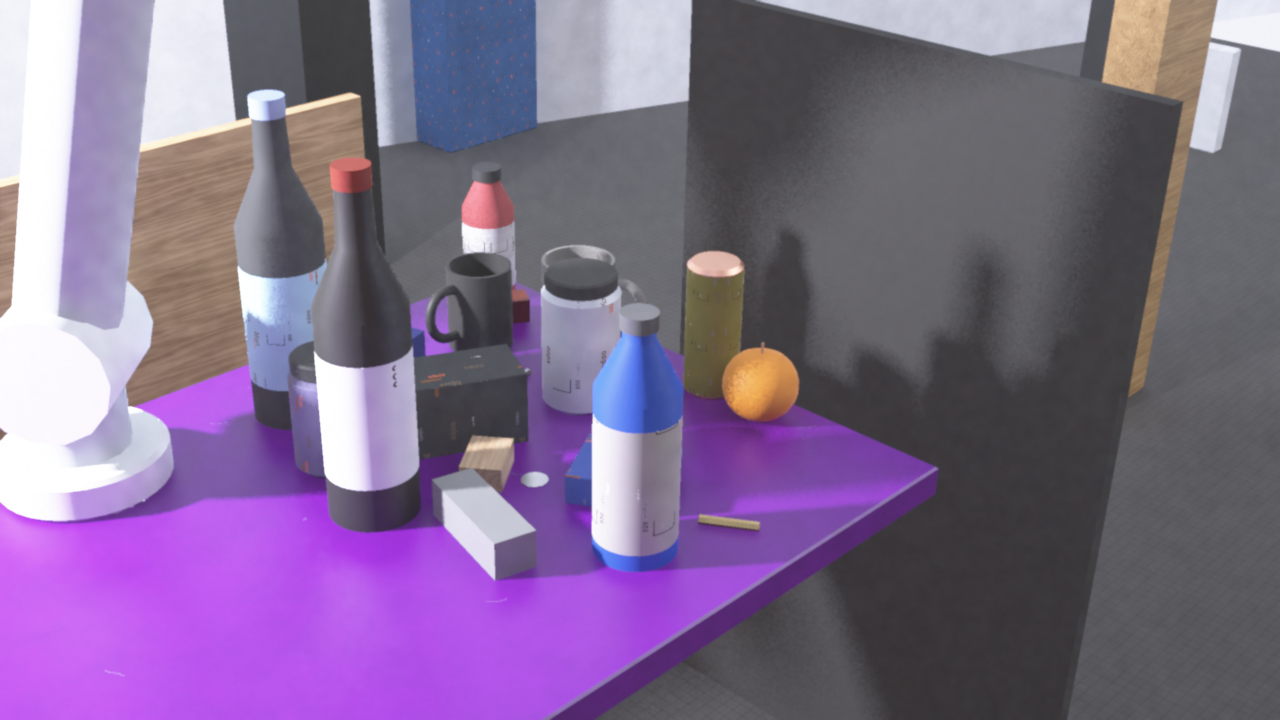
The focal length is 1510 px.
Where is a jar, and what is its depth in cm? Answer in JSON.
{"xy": [577, 330], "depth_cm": 135.7}
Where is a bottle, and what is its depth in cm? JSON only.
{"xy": [365, 368], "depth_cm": 115.7}
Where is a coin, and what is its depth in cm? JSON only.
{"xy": [534, 480], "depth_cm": 129.7}
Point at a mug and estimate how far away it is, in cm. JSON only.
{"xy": [475, 302], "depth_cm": 147.9}
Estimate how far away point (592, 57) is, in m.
4.439
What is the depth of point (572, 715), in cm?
104.9
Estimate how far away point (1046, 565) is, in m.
1.698
